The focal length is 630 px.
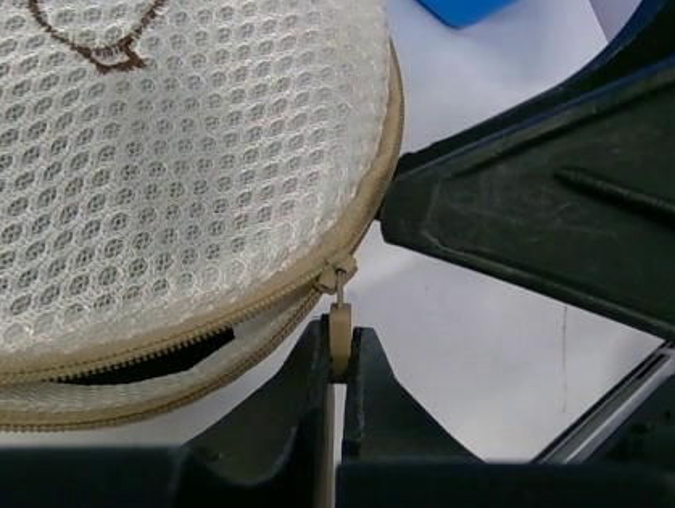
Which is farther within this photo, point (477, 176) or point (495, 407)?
point (495, 407)

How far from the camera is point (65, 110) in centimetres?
11.0

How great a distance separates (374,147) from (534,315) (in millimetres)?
312

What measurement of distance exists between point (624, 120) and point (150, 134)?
3.56 inches

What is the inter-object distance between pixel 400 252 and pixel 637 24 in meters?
0.213

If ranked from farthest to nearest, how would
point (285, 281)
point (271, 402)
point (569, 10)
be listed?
point (569, 10), point (285, 281), point (271, 402)

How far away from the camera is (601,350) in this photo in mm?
450

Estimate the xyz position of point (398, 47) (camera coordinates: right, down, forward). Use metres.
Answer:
(0.041, -0.138, 0.421)

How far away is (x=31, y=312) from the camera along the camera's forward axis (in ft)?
0.335

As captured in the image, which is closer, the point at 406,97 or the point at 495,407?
the point at 495,407

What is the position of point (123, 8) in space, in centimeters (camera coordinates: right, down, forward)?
(-4.0, -4.6, 12.0)

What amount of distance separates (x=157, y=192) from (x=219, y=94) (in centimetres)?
2.5

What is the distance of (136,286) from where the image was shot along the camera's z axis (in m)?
0.108

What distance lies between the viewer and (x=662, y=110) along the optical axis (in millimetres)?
121

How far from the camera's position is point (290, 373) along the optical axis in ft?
0.361

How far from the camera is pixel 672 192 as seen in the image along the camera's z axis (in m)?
0.122

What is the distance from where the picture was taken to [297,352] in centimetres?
12.2

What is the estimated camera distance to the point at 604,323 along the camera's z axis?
46.3 cm

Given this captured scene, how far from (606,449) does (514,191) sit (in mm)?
349

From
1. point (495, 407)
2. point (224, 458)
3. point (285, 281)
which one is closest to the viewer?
point (224, 458)

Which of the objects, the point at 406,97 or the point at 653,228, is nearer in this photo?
the point at 653,228

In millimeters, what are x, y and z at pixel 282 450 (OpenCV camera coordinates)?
(-7, 24, 77)

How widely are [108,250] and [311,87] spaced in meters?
0.057
